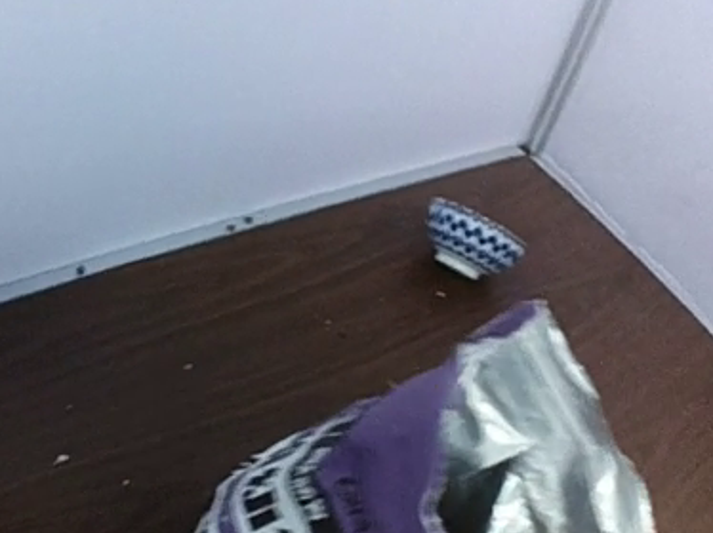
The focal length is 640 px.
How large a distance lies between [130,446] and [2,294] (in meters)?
0.21

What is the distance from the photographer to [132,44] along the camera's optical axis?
1.597 ft

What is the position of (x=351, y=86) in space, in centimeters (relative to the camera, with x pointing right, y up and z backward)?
(-0.3, 19.5, -67.7)

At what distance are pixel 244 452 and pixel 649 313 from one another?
1.745ft

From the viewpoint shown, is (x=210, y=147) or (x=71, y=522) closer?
(x=71, y=522)

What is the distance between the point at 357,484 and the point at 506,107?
0.78 m

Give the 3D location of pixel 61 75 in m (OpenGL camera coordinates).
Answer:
(-0.235, 0.157, -0.465)

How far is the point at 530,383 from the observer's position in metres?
0.23

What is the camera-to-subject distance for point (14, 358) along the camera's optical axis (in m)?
0.50

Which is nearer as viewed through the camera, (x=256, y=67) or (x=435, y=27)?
(x=256, y=67)

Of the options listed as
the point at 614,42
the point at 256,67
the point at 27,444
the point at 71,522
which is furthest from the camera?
the point at 614,42

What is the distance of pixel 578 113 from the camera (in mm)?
910

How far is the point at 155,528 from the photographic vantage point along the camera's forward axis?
0.43m

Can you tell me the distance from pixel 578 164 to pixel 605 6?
9.58 inches

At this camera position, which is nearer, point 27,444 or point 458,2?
point 27,444

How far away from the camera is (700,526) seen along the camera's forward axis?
0.55 m

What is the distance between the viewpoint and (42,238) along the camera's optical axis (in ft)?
1.84

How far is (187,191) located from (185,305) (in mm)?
125

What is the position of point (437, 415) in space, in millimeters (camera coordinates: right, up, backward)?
(24, -44, -186)

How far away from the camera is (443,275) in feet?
2.32

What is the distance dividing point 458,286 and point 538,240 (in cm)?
16.4

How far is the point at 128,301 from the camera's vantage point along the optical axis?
0.58 meters

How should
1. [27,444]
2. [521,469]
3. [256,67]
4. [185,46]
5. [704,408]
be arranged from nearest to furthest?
[521,469] → [27,444] → [185,46] → [256,67] → [704,408]
